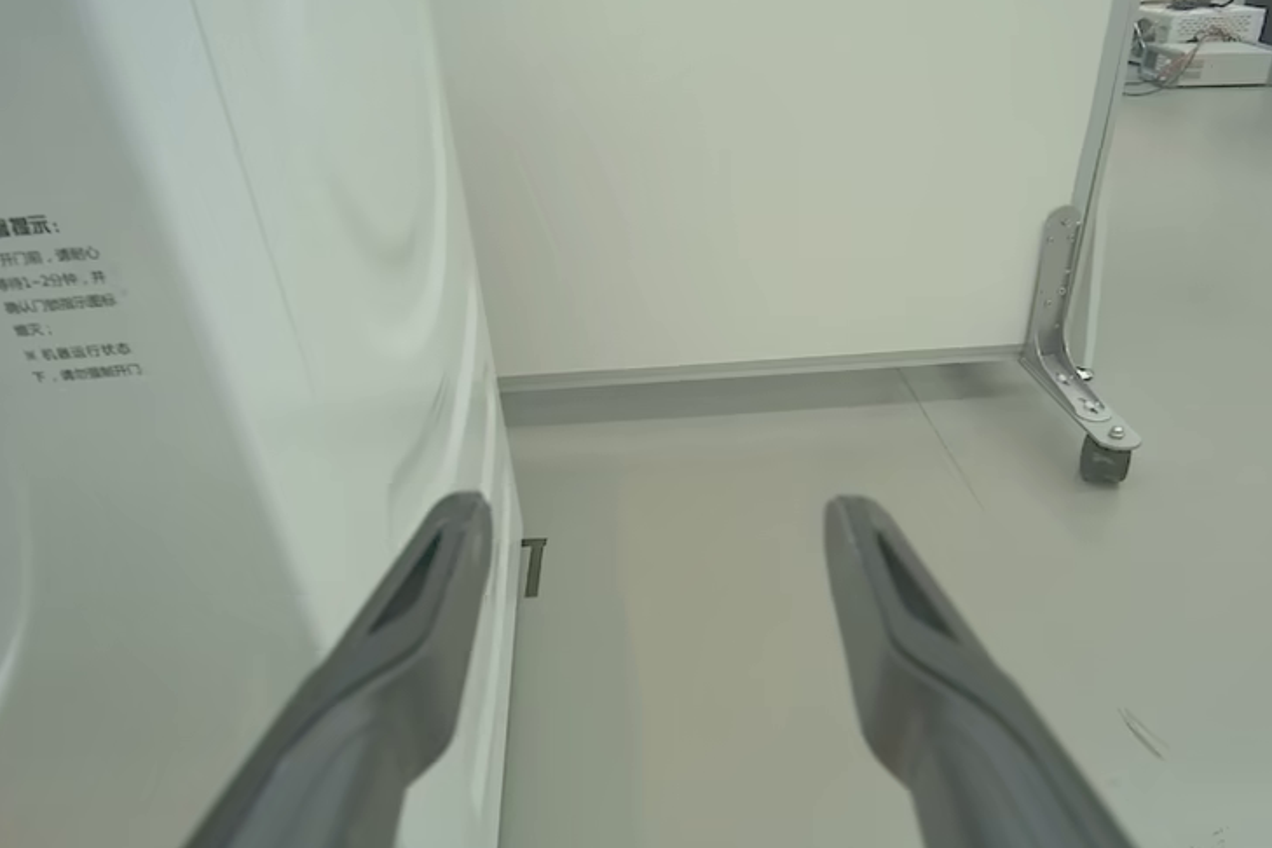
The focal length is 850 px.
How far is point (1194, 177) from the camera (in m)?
1.840
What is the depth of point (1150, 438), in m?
0.956
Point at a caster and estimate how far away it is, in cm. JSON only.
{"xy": [1101, 470], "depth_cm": 88.1}
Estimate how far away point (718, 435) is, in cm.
101.8
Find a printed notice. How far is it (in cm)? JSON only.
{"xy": [46, 273], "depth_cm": 21.2}
